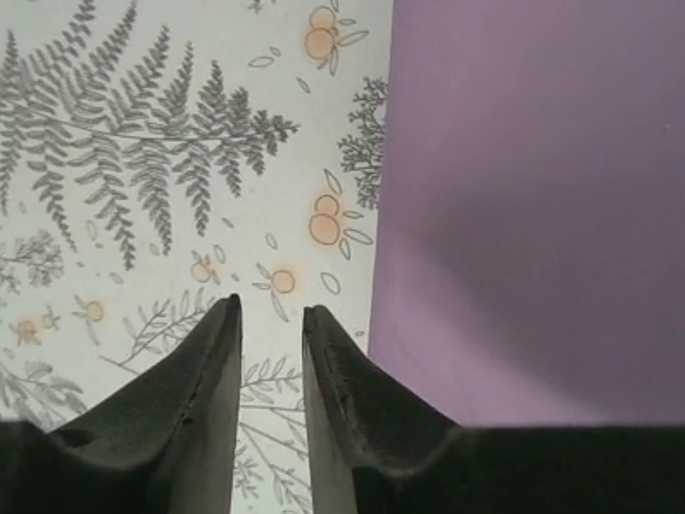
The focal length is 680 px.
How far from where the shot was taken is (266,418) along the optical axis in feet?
0.795

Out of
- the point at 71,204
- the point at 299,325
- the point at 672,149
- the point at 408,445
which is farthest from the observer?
the point at 71,204

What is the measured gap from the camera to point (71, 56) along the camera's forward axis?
10.11 inches

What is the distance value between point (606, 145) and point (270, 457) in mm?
151

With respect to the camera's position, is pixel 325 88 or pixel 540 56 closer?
pixel 540 56

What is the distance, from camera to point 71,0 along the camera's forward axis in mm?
253

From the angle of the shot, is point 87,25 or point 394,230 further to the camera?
point 87,25

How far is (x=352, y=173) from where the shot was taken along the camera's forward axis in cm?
21.7

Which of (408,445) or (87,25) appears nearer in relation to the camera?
(408,445)

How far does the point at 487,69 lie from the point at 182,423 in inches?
5.87

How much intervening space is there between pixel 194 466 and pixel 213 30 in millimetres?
178

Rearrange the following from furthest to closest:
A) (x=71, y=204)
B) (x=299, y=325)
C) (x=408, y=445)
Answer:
(x=71, y=204) > (x=299, y=325) > (x=408, y=445)

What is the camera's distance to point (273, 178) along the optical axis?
0.229 m

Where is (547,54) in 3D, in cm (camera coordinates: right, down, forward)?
(5.6, -5.6, 19.0)

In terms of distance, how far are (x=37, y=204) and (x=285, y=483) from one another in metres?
0.152

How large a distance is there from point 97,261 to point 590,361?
0.183m

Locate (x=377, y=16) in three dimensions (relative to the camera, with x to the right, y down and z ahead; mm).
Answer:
(10, -74, 207)

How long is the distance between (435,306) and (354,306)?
0.027 meters

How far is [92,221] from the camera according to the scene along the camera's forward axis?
0.263 metres

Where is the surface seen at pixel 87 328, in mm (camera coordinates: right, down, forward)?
(-105, 30, 272)

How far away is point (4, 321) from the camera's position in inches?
11.48

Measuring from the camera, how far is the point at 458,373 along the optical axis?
212 mm

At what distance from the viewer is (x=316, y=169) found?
222mm
